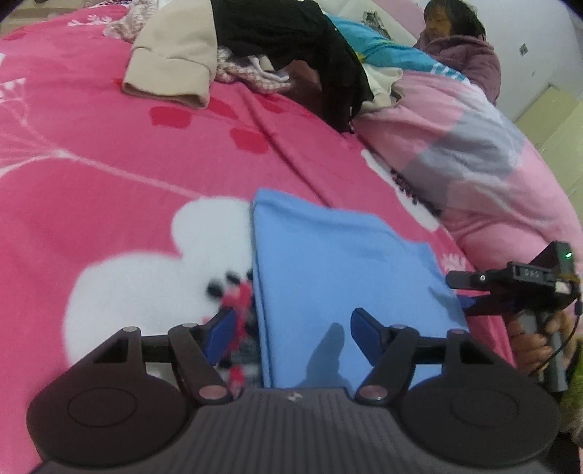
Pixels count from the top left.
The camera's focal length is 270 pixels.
### Report the depth value at the spot at pixel x=380, y=107. No need to be exact.
44 centimetres

### Tell me the distance from the viewpoint to the spot at pixel x=171, y=310. No need to be exact.
13 centimetres

### Looking at this photo, what's the depth of the spot at pixel x=262, y=83? No need to be exact.
35 centimetres

### Where along the depth axis is the spot at pixel x=253, y=164, counting from the camera? No need to be exact.
25 centimetres

### In this picture, how far from the camera is the spot at pixel x=207, y=303? No need to be exact.
14 centimetres

### How far away from the viewer does the spot at pixel x=442, y=427 sit? No need to be exact.
4 centimetres

### The spot at pixel x=151, y=276 — depth? No need to be exact.
13 centimetres

